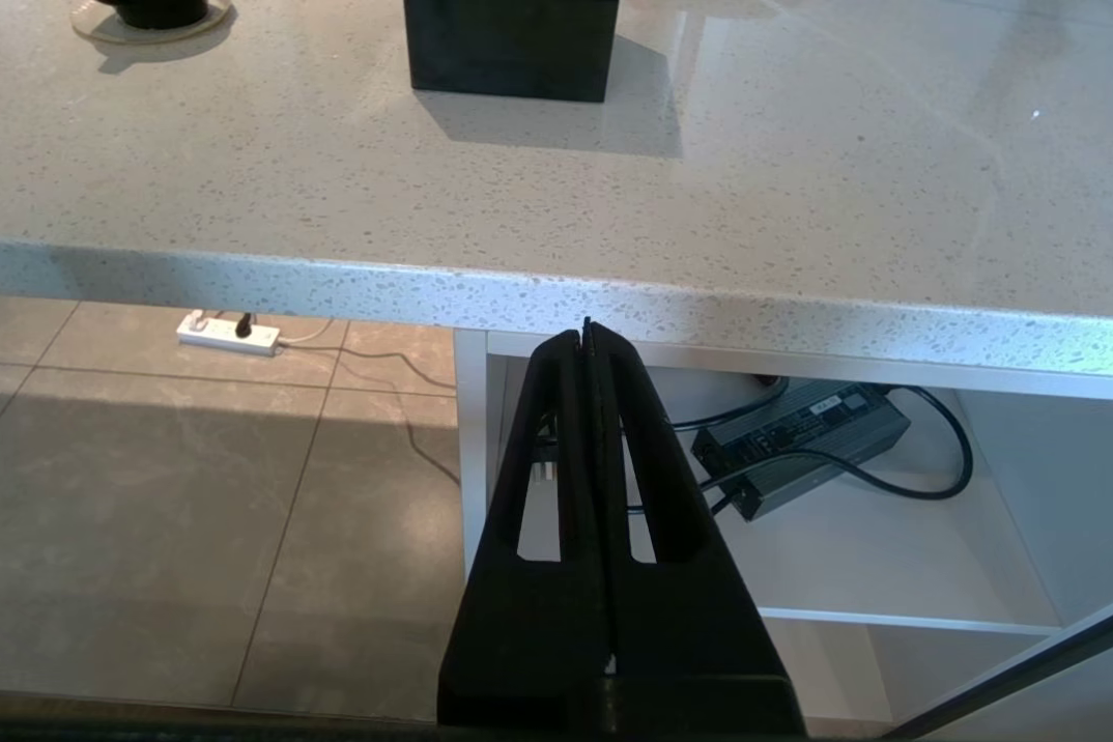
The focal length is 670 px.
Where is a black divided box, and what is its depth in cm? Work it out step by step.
Pixel: (505, 48)
Opposite edges: (408, 50), (610, 50)
Size in the image = 610 - 408 = 202 px
Physical size ≈ 12.0 cm
Distance = focal length · physical size / size in the image = 670 · 12.0 / 202 = 39.8 cm
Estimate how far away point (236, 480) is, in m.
1.213
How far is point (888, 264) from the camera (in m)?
0.325
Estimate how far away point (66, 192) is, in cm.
32.6
